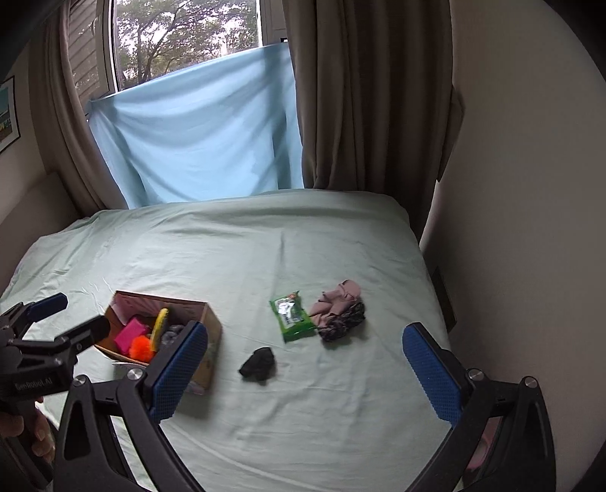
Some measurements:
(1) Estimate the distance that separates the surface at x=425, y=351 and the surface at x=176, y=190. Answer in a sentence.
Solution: The distance from the surface at x=425, y=351 to the surface at x=176, y=190 is 1.269 metres.
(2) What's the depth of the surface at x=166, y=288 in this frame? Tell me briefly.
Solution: The depth of the surface at x=166, y=288 is 0.566 metres.
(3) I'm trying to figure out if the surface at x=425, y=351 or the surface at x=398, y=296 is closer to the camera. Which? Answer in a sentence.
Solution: In the depth comparison of the surface at x=425, y=351 and the surface at x=398, y=296, the closer one is the surface at x=425, y=351.
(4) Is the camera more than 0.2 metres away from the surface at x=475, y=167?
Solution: yes
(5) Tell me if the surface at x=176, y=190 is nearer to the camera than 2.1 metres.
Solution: yes
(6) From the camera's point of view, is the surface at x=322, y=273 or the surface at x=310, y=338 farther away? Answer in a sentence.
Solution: Between the surface at x=310, y=338 and the surface at x=322, y=273, the greater distance from the camera belongs to the surface at x=322, y=273.
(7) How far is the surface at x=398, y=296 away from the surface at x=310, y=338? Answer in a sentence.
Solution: A string stretched from the surface at x=398, y=296 to the surface at x=310, y=338 would measure 0.223 metres.
